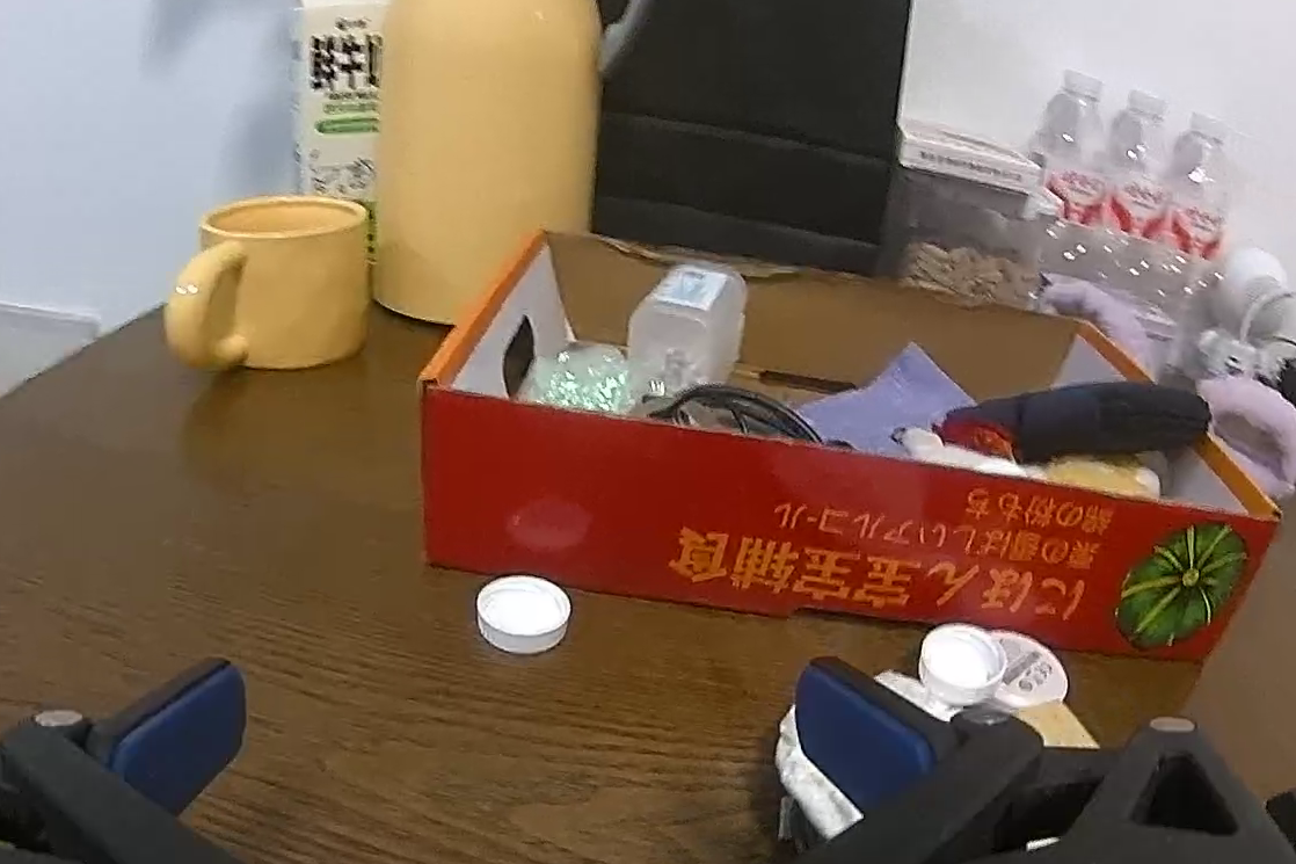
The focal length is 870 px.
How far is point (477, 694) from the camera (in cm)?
25.3
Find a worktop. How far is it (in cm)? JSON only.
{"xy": [88, 491], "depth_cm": 33.7}
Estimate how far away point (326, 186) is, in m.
0.598
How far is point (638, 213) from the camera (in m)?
0.612
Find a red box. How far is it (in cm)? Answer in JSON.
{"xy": [761, 514], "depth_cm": 26.9}
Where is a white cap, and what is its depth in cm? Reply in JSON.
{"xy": [523, 612], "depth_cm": 27.4}
